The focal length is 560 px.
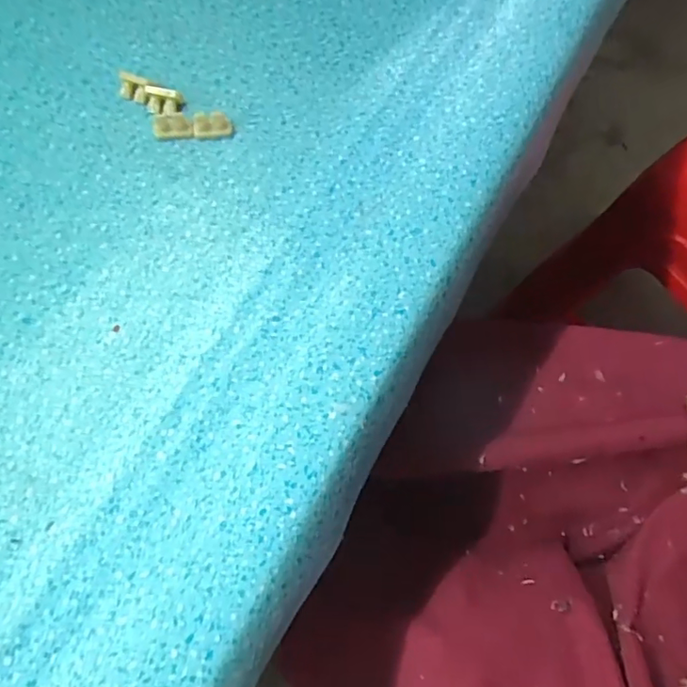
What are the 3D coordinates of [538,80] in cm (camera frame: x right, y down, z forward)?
(9.7, -13.1, 27.7)

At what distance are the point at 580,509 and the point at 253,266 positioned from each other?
25.8 centimetres

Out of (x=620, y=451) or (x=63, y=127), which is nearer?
(x=63, y=127)

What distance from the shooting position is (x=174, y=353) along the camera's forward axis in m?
0.220

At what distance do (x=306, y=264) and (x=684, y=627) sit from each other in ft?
0.854

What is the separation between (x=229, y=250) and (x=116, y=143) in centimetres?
7.8

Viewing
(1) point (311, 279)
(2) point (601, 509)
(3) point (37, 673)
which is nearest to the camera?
(3) point (37, 673)

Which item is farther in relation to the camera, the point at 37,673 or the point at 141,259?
the point at 141,259

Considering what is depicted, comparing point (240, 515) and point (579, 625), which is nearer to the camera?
point (240, 515)

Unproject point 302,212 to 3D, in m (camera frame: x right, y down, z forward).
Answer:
(-0.018, -0.058, 0.245)

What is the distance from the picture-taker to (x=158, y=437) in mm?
208

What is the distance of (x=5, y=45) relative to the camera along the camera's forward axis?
27.3 centimetres

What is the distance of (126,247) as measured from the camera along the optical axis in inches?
9.30

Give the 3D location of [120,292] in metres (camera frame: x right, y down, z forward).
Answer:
(-0.092, -0.021, 0.229)

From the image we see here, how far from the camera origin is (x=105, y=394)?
21.3 cm

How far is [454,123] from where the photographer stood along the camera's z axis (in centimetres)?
26.6

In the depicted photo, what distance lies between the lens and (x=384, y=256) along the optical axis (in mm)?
238

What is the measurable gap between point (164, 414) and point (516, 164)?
19.7 cm

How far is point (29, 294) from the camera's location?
0.227m

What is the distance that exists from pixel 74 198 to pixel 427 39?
0.621ft

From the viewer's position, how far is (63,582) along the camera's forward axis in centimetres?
18.9

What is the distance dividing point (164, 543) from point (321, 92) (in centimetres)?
21.1

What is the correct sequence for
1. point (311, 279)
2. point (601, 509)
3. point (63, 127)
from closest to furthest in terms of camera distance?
point (311, 279) < point (63, 127) < point (601, 509)
